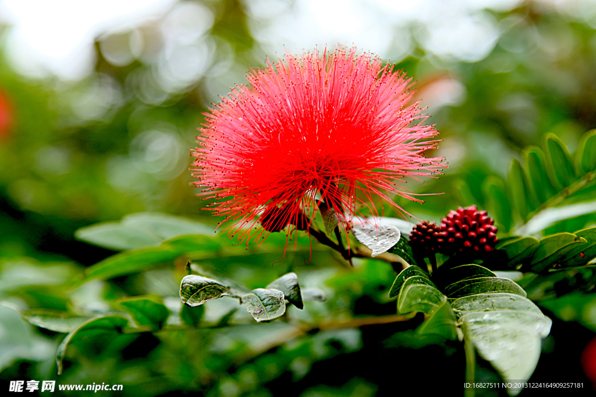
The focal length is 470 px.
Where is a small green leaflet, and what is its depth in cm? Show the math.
Pixel: (91, 332)
Edge pixels: (56, 352), (123, 316)
Span in pixels = sqrt((123 - 56)^2 + (352 - 316)^2) = 76 px
Real span ≈ 1.9 cm
Depth = focal length * real span / span in pixels = 470 * 1.9 / 76 = 11.8 cm
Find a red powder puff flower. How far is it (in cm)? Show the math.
Pixel: (311, 141)
Edge pixels: (194, 175), (419, 109)
Span in pixels = sqrt((419 - 194)^2 + (175 - 109)^2) = 234 px
Real span ≈ 6.2 cm
Depth = focal length * real span / span in pixels = 470 * 6.2 / 234 = 12.5 cm
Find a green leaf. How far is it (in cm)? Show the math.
Pixel: (140, 230)
Edge pixels: (75, 236), (210, 228)
Span in pixels = sqrt((210 - 75)^2 + (236 - 228)^2) = 135 px
Real span ≈ 4.4 cm
Depth = focal length * real span / span in pixels = 470 * 4.4 / 135 = 15.3 cm
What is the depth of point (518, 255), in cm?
11.0
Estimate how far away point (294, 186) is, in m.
0.12
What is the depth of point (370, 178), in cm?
12.8
